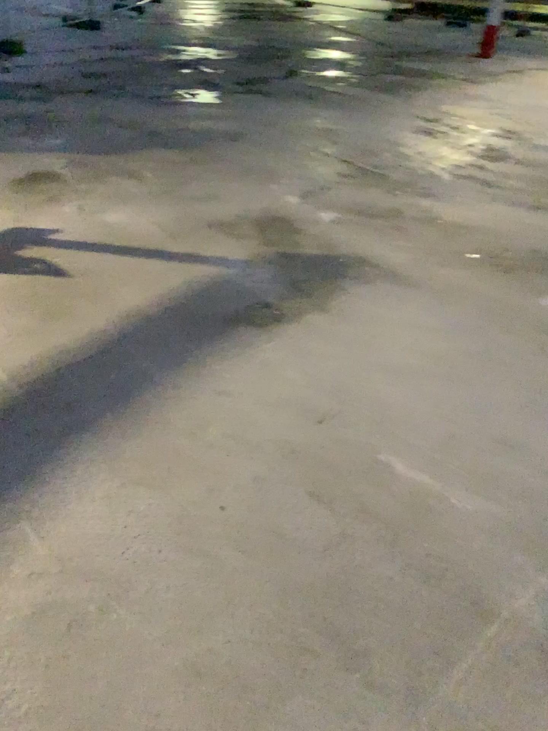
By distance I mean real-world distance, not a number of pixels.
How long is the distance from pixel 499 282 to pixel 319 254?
3.14ft

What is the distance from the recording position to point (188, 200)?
3.82m

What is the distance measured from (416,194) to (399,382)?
7.70ft

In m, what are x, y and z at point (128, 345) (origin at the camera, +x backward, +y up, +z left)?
(-2.41, 0.05, 0.58)

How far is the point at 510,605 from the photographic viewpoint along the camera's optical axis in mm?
1533

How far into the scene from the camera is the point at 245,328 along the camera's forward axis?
2.58 metres

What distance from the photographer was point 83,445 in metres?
1.93

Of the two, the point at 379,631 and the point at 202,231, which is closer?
the point at 379,631

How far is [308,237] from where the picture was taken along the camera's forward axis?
11.4 ft

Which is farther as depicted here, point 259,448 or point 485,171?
point 485,171

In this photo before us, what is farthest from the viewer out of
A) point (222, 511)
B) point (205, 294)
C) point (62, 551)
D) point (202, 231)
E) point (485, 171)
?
point (485, 171)

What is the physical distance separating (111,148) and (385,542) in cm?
402

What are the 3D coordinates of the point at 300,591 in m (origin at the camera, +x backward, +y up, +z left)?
(-1.54, -0.59, -0.07)

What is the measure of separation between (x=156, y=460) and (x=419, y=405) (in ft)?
3.16

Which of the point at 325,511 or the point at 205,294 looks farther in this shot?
the point at 205,294

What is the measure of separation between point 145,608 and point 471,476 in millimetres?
1056

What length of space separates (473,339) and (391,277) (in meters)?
0.65

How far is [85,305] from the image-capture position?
2656 mm

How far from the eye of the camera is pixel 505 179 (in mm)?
4586

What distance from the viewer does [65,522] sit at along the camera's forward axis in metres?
1.68

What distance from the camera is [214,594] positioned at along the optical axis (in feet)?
4.99

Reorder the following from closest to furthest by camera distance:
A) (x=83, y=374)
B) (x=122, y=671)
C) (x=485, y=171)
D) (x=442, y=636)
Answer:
(x=122, y=671)
(x=442, y=636)
(x=83, y=374)
(x=485, y=171)

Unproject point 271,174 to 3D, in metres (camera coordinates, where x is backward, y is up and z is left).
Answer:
(-4.39, 1.33, 0.01)
